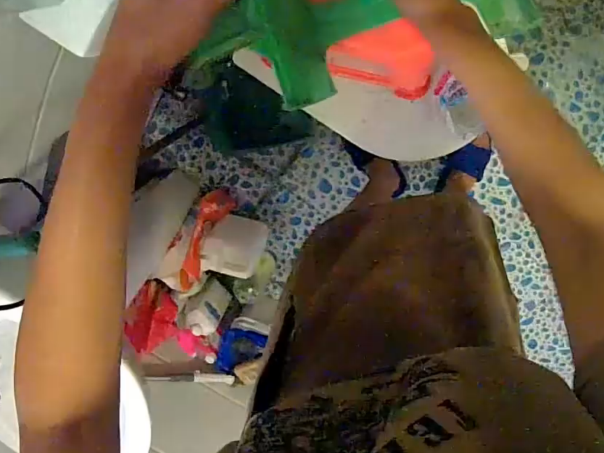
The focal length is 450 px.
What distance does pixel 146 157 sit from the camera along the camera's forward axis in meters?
1.230

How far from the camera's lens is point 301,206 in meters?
1.294

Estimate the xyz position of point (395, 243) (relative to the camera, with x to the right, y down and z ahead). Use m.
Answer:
(0.141, 0.025, 0.666)

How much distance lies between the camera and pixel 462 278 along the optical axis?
0.580 m

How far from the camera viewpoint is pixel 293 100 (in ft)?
1.454

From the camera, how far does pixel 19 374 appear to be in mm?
220

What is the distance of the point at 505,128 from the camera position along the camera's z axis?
31.6 cm

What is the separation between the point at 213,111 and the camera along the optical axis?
45.86 inches

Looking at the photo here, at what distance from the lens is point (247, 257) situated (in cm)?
121.8

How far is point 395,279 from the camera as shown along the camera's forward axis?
0.597 meters
